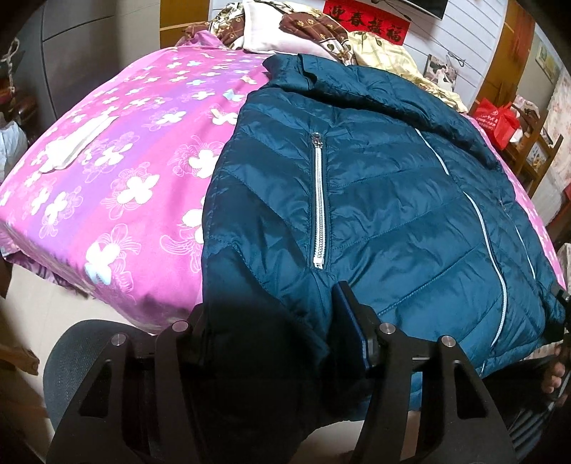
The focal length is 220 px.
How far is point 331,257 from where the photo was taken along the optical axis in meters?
0.125

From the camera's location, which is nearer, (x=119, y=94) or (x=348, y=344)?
(x=348, y=344)

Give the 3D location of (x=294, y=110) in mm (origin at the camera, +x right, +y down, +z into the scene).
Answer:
(13, -141, 224)

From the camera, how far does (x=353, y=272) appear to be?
121 millimetres

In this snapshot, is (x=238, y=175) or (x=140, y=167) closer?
(x=238, y=175)

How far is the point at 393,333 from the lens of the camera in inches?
2.75

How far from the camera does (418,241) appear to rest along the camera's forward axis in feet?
0.440

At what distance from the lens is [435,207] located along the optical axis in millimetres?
156

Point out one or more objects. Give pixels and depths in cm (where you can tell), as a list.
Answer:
- grey chair seat (82, 357)
- teal puffer jacket (393, 200): 15.7 cm
- red bag (500, 121)
- pink flowered bed cover (125, 178): 16.3 cm

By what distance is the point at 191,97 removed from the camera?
0.909ft

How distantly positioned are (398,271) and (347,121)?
0.651 feet

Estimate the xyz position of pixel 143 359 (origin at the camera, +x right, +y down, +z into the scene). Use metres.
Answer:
(-0.050, 0.045, 0.058)

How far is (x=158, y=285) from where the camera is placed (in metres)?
0.120

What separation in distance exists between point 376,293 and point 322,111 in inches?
8.77

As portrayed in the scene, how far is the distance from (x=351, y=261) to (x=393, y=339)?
62mm

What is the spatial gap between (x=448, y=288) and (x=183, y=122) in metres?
0.310

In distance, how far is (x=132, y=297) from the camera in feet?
0.387

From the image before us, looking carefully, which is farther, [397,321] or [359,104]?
[359,104]
